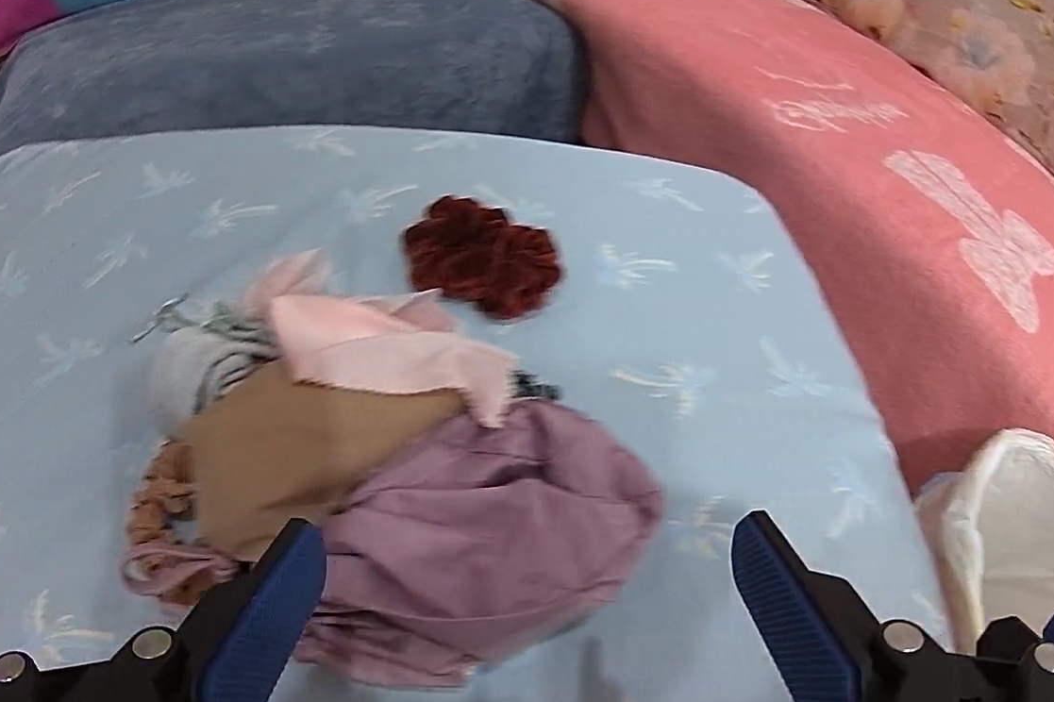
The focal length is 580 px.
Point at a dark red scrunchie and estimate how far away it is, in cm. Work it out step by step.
Location: (482, 259)
Opposite edges: (405, 229), (555, 287)
Span in the image = √((555 - 405)² + (287 - 229)²) = 161 px
Physical span ≈ 8.8 cm
Depth = focal length × physical span / span in the image = 580 × 8.8 / 161 = 31.7 cm
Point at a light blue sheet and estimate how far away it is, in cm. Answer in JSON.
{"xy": [46, 501], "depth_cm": 19.3}
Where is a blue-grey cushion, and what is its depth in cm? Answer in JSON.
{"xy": [292, 46], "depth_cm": 50.1}
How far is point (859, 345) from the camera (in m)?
0.45
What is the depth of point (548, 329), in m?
0.31
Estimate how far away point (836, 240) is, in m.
0.44
